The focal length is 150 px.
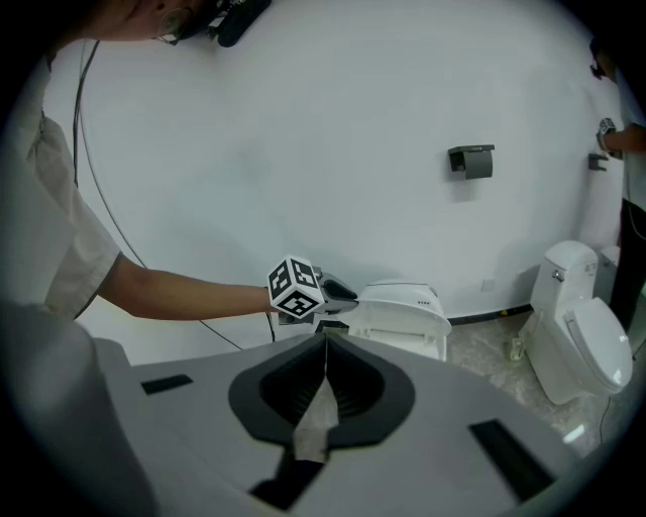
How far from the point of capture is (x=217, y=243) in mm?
624

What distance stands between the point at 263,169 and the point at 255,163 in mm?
73

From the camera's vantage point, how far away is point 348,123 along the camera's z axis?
0.554 m

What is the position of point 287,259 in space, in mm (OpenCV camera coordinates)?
(-64, 2, 247)

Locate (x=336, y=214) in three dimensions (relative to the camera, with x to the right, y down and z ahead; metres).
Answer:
(0.056, -0.230, 0.790)

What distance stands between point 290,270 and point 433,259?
79.1cm

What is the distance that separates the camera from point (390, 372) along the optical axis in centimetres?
5.5

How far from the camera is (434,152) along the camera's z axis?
49.6 cm

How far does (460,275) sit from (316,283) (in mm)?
886

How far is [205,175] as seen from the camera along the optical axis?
57.3 centimetres

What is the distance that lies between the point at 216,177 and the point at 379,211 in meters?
0.843

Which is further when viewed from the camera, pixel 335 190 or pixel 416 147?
pixel 335 190

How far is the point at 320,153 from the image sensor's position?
2.171 feet

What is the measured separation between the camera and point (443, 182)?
0.540m

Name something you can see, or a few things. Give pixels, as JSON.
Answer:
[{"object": "lid", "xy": [404, 308]}, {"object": "black paper holder", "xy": [470, 159]}]

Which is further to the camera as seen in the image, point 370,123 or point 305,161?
point 305,161

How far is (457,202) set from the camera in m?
0.552
